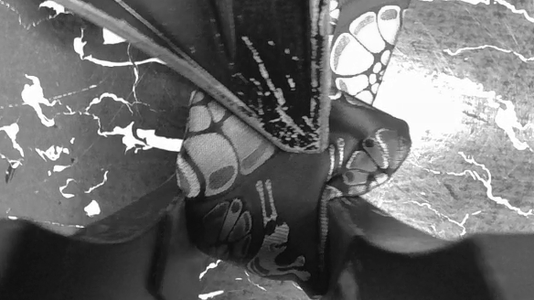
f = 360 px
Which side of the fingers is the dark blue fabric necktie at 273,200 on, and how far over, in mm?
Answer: right 5 millimetres
